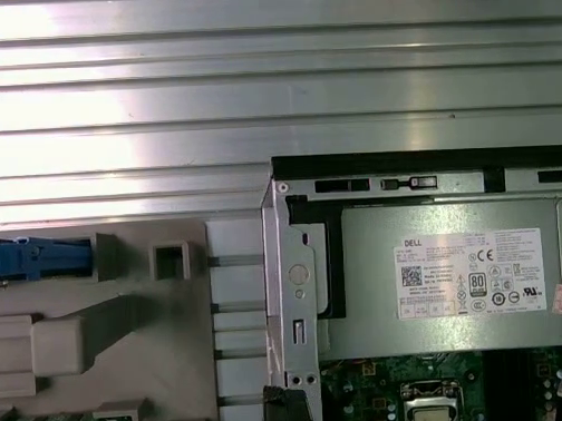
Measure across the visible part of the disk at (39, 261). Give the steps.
Actual size ≈ 2.4 cm
Edge pixels: (39, 238), (40, 279)
Size in pixels = √((40 − 39)² + (279 − 238)²) = 41 px
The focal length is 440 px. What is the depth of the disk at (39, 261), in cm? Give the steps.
Depth = focal length × actual size ÷ size in pixels = 440 × 2.4 ÷ 41 = 25.8 cm
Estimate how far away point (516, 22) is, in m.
0.394
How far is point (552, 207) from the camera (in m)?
0.225
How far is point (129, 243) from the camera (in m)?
0.373
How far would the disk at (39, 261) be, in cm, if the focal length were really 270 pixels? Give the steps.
Depth = focal length × actual size ÷ size in pixels = 270 × 2.4 ÷ 41 = 15.8 cm
